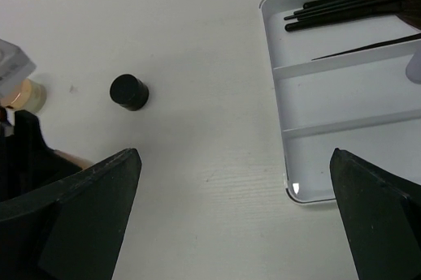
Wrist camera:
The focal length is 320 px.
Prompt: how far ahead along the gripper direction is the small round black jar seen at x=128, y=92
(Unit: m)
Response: 0.222

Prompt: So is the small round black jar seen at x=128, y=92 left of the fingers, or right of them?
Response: left

